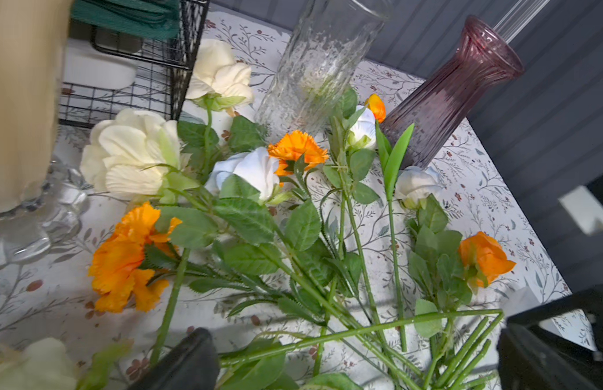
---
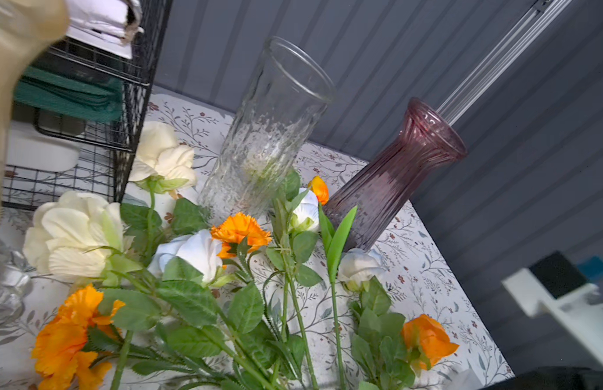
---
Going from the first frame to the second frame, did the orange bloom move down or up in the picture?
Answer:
down
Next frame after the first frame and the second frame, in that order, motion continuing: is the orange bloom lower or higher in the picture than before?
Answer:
lower
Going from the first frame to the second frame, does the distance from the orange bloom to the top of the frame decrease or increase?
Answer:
increase
